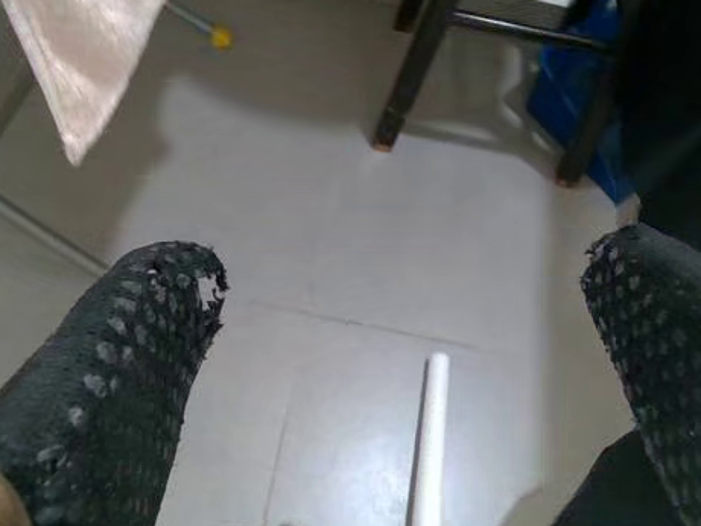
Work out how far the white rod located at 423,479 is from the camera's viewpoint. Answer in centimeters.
Around 73.7 centimeters.
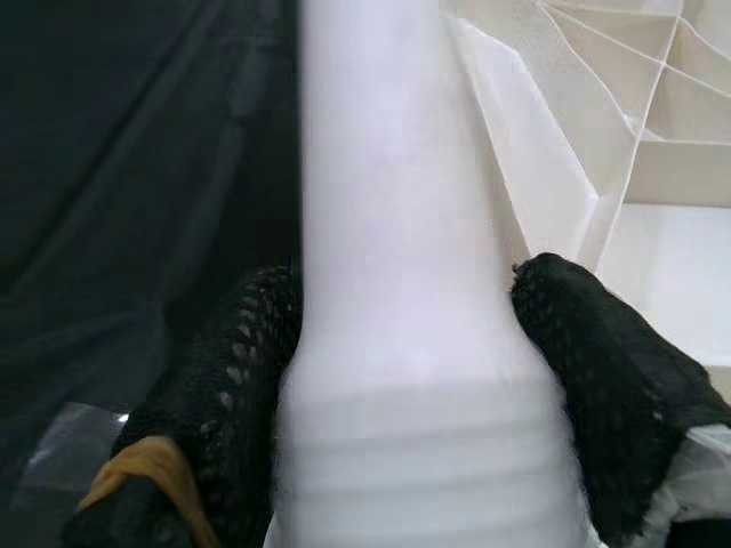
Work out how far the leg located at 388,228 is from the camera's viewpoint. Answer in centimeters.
Around 7.9 centimeters.
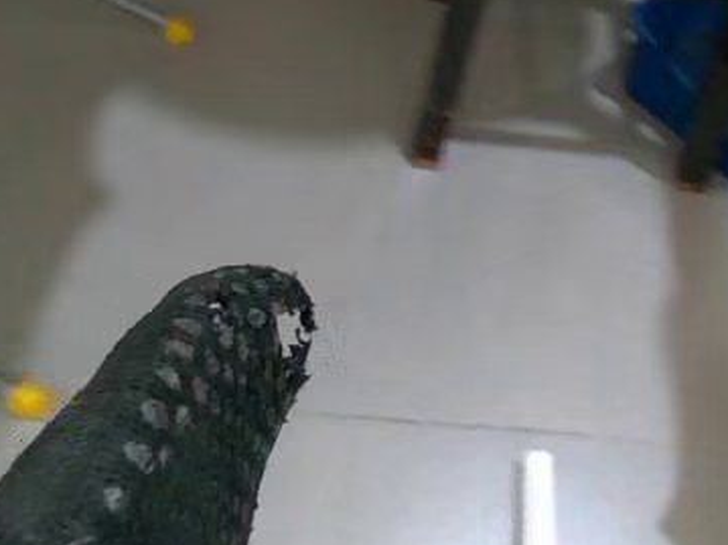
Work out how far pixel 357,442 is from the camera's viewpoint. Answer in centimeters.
Around 73.4 centimeters.
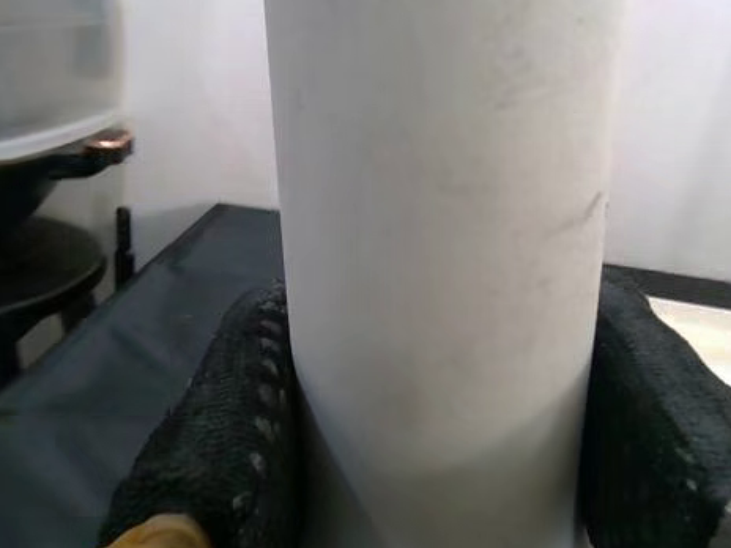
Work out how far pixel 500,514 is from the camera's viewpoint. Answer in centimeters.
Around 6.8 centimeters.
